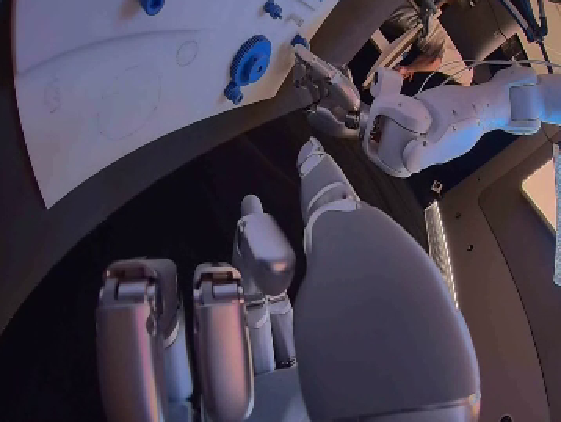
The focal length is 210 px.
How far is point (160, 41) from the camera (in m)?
0.110
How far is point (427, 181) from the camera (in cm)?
236.4
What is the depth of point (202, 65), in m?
0.172
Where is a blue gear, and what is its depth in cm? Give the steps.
Position in the image: (249, 63)
Edge pixels: (237, 82), (266, 39)
Apparent size = √((266 − 237)² + (82 − 39)²) = 52 px
Real size ≈ 5.5 cm
Depth = focal length × real size ÷ apparent size = 210 × 5.5 ÷ 52 = 22.2 cm
